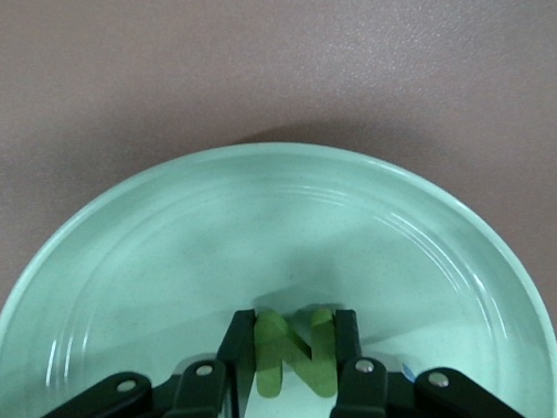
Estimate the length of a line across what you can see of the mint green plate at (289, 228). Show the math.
Physical size ≈ 17.0 cm
Edge pixels: (12, 293), (535, 289)
Size in the image = √((535 − 12)² + (293 − 289)²) = 523 px
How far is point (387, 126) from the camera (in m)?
0.157
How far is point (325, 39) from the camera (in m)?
0.151
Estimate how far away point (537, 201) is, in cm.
16.3
